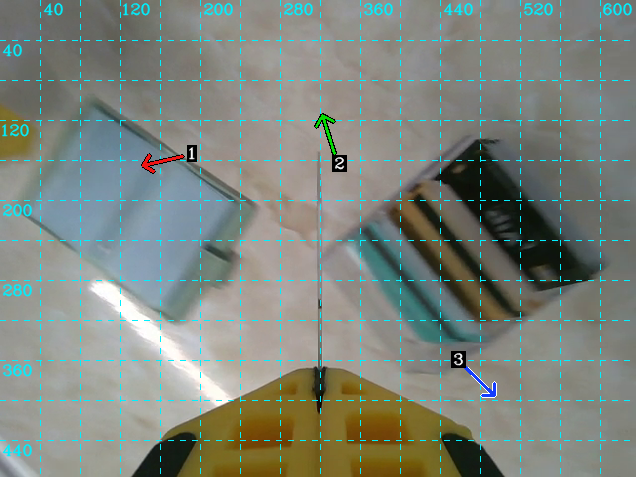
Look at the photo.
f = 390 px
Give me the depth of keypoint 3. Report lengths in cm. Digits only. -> 27.2
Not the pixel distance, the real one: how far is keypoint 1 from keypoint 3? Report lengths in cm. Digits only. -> 30.8
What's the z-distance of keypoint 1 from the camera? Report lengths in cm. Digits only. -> 29.9
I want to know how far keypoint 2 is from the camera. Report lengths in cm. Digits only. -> 29.2
